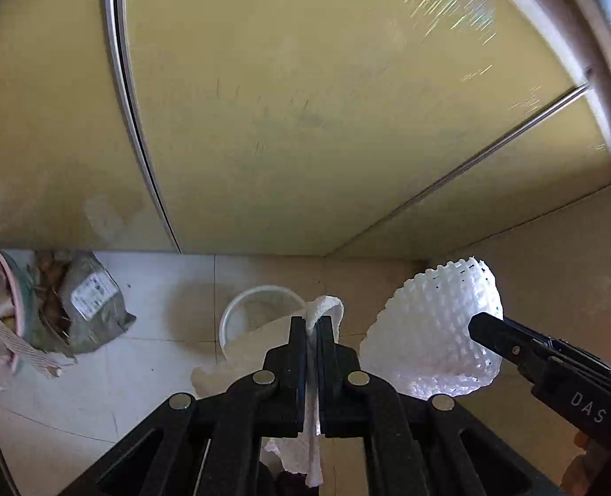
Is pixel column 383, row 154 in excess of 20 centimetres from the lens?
yes
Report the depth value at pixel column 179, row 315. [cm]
~54.1 centimetres
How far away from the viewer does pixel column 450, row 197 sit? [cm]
~35.9 centimetres
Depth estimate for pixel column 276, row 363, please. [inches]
~3.4 inches
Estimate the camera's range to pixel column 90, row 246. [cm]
~46.8 centimetres
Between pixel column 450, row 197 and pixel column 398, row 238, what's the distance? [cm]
~18.8 centimetres
